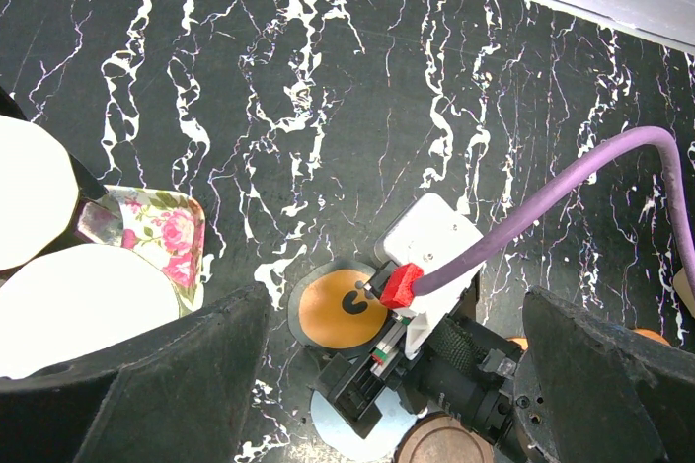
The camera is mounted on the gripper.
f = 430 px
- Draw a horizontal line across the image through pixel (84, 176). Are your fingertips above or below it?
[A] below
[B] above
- [A]
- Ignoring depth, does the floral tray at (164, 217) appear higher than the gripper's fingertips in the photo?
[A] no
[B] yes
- [B]
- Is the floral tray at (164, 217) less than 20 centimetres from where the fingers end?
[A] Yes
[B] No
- [B]
